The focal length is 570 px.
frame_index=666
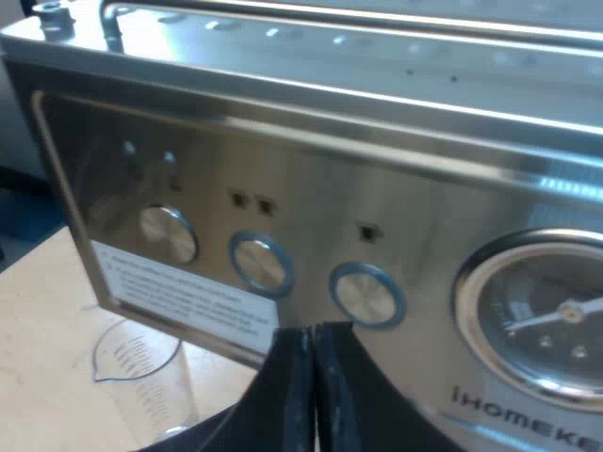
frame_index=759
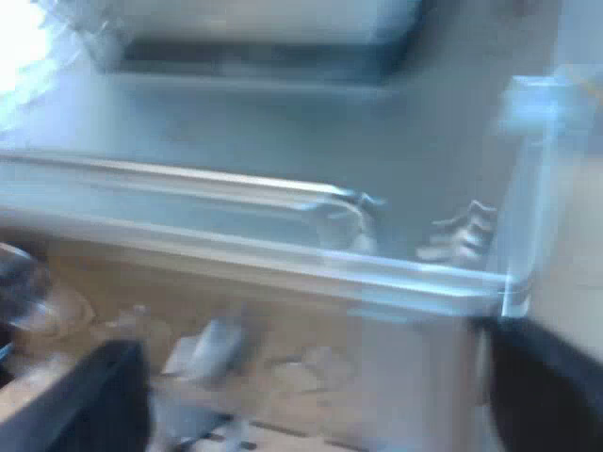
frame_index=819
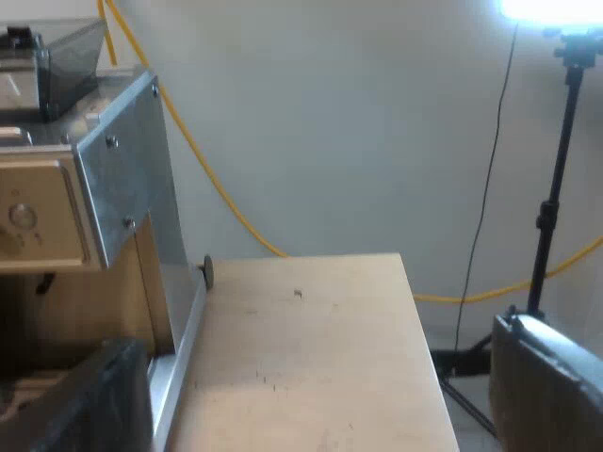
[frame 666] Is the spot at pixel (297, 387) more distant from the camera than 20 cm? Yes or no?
No

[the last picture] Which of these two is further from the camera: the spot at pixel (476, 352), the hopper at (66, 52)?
spot at pixel (476, 352)

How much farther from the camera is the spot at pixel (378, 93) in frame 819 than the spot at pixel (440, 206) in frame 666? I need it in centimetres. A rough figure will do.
109

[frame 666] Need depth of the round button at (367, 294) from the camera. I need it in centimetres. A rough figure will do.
14

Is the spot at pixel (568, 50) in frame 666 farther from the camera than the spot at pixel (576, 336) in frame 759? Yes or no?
No

